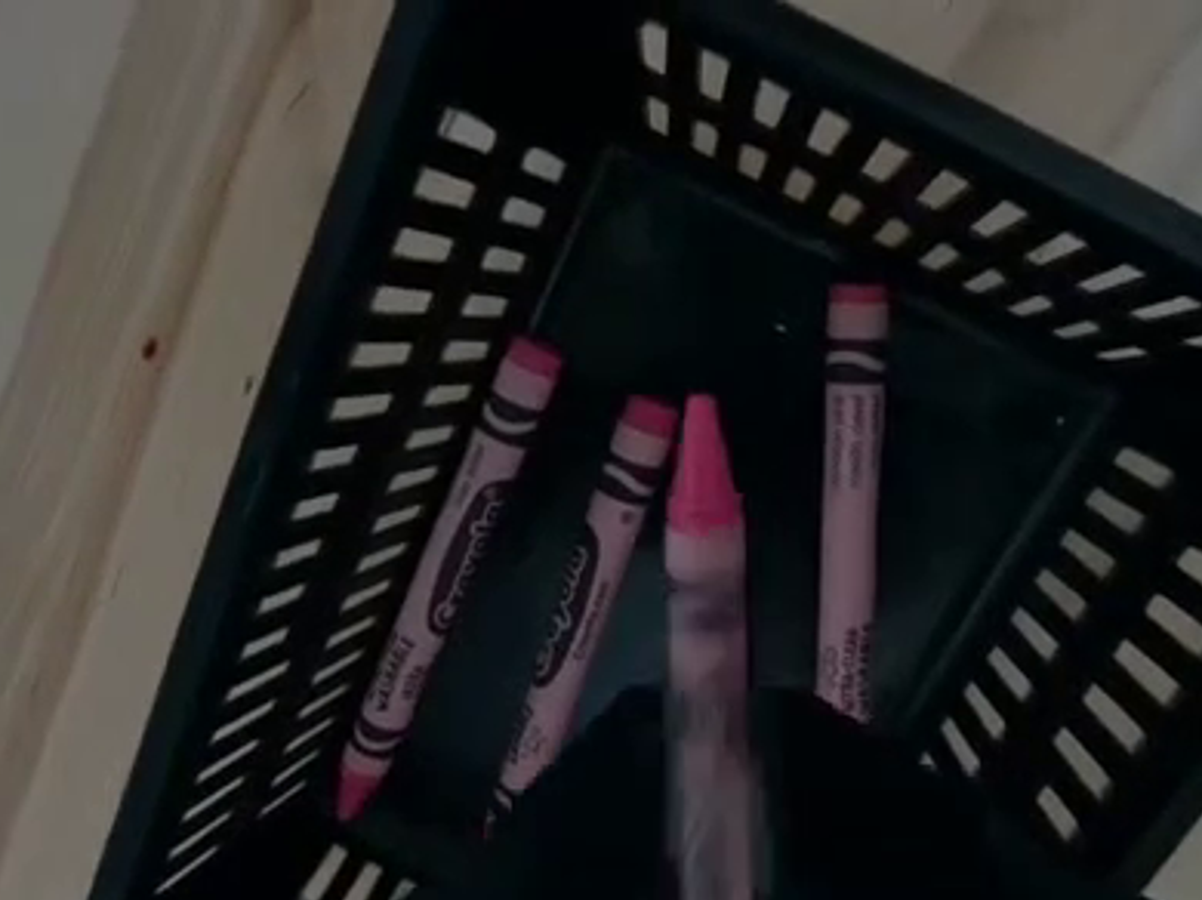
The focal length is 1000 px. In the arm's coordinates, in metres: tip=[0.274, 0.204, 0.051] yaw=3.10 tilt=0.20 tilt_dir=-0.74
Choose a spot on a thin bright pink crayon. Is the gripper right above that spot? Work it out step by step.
Thin bright pink crayon: at (858, 303)
Going straight down, the gripper lands at: (756, 606)
Offset right in the image ≈ 0.014 m
Offset up in the image ≈ 0.048 m
Image right, in the arm's axes = (cos(yaw), sin(yaw)) = (cos(3.10), sin(3.10)) = (-0.999, 0.042)
Image up, in the arm's axes = (-sin(yaw), cos(yaw)) = (-0.042, -0.999)
Move = offset right · image right + offset up · image up = 0.014 · (-0.999, 0.042) + 0.048 · (-0.042, -0.999) = (-0.016, -0.047) m
New position = tip + move = (0.274, 0.204) + (-0.016, -0.047) = (0.258, 0.157) m
Length of the move = √((-0.016)² + (-0.047)²) = 0.050 m
Lined up (within 0.02 m)? 0.050 ≥ 0.02, so no
